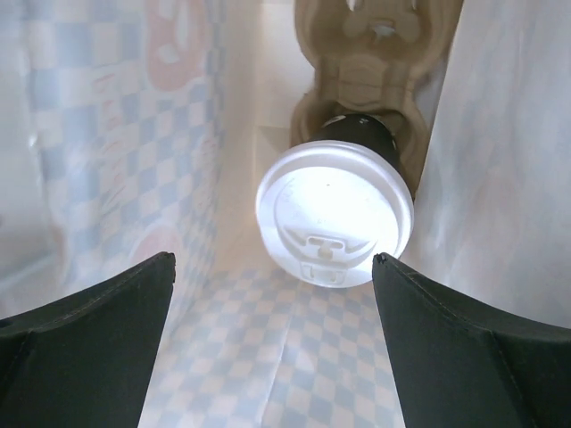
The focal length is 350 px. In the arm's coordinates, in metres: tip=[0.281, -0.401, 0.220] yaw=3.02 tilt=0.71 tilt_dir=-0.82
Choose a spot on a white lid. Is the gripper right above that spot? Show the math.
White lid: at (334, 204)
Going straight down, the gripper lands at: (334, 213)
Gap right in the picture ≈ 0.000 m
Gap up in the picture ≈ 0.005 m
Picture right, in the arm's axes = (cos(yaw), sin(yaw)) = (cos(3.02), sin(3.02)) = (-0.993, 0.121)
Picture up, in the arm's axes = (-sin(yaw), cos(yaw)) = (-0.121, -0.993)
Move = gap right × picture right + gap up × picture up = 0.000 × (-0.993, 0.121) + 0.005 × (-0.121, -0.993) = (-0.001, -0.005) m
Goal = tip + move = (0.281, -0.401) + (-0.001, -0.005) = (0.280, -0.406) m
Distance to move = √((-0.001)² + (-0.005)²) = 0.005 m
Lined up (within 0.02 m)? 0.005 < 0.02, so yes
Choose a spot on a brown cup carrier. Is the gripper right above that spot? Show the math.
Brown cup carrier: at (369, 53)
Going straight down, the gripper lands at: (334, 213)
Gap right in the picture ≈ -0.036 m (measured in the arm's xy plane; from this camera angle, the point appears right of the landing spot)
Gap up in the picture ≈ 0.080 m
Picture right, in the arm's axes = (cos(yaw), sin(yaw)) = (cos(3.02), sin(3.02)) = (-0.993, 0.121)
Picture up, in the arm's axes = (-sin(yaw), cos(yaw)) = (-0.121, -0.993)
Move = gap right × picture right + gap up × picture up = -0.036 × (-0.993, 0.121) + 0.080 × (-0.121, -0.993) = (0.026, -0.084) m
Goal = tip + move = (0.281, -0.401) + (0.026, -0.084) = (0.307, -0.485) m
Distance to move = √(0.026² + (-0.084)²) = 0.088 m
Lined up (within 0.02 m)? 0.088 ≥ 0.02, so no
